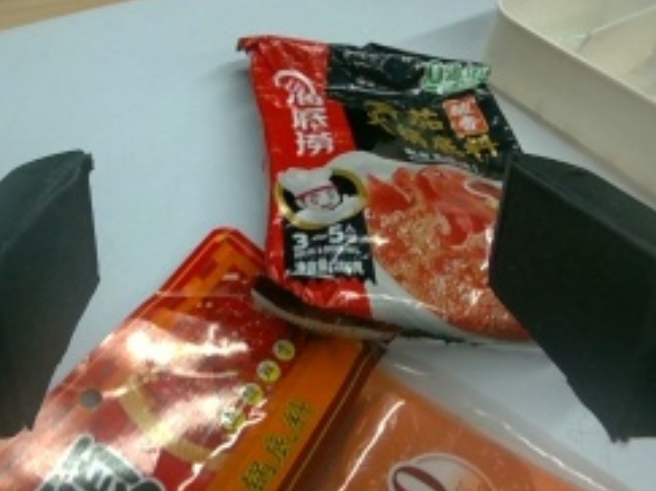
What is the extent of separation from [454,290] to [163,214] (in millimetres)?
134

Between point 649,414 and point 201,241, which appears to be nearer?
point 649,414

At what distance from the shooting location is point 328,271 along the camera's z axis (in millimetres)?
213

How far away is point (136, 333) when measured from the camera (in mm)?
214

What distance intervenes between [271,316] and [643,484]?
15.0 cm

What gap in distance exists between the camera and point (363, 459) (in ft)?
0.640

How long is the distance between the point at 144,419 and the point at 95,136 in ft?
0.530

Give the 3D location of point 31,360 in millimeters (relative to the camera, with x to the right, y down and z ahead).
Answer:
(-41, 16, 77)

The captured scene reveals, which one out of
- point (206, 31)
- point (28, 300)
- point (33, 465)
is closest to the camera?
point (28, 300)

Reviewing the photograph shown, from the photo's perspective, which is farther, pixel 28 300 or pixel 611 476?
pixel 611 476

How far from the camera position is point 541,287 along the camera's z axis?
0.098 meters

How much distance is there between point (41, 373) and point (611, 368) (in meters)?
0.080

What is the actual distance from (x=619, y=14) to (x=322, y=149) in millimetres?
300

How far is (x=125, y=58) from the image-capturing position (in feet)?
1.117

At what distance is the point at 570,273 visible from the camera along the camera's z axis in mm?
92

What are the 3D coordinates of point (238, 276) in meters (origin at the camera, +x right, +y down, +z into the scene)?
(-0.037, 0.013, 0.238)

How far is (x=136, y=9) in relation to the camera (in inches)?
14.93

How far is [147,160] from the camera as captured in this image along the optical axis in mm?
287

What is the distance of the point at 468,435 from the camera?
8.20 inches

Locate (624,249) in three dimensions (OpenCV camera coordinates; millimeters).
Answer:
(38, 0, 82)

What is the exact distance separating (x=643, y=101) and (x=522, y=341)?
0.175 meters

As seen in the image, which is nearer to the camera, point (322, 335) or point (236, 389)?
point (236, 389)

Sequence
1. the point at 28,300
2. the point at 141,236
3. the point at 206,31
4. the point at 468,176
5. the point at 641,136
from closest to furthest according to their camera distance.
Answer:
1. the point at 28,300
2. the point at 141,236
3. the point at 468,176
4. the point at 641,136
5. the point at 206,31
